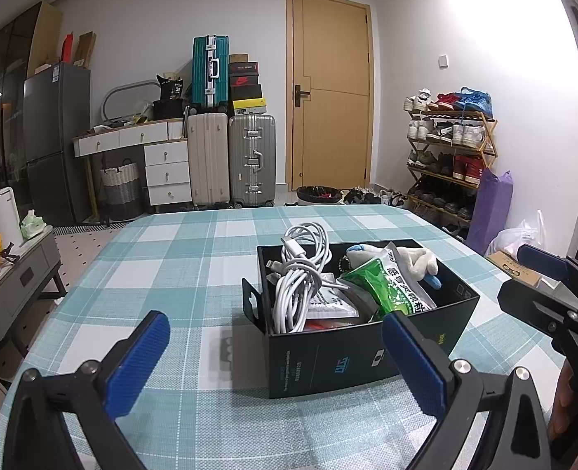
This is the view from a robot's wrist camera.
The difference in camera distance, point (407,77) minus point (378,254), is 1.553 meters.
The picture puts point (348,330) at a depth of 0.141 meters.
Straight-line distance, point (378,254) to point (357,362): 0.104 meters.
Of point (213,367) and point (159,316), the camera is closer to point (159,316).
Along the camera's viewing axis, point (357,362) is 0.158 meters out.
